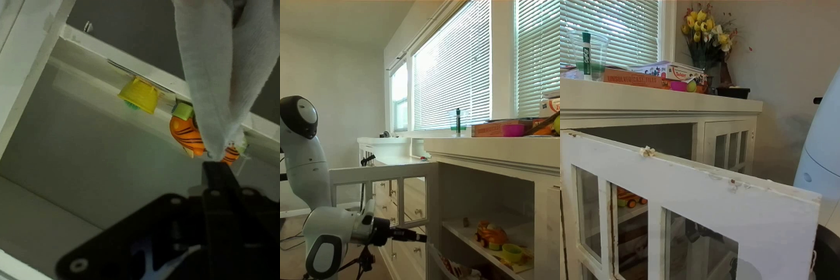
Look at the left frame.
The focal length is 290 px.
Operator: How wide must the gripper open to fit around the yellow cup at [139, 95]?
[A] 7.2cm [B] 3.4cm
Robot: B
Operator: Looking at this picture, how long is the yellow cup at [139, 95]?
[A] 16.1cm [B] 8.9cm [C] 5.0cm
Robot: C
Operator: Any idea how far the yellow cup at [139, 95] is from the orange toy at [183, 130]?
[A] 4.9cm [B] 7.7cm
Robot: B
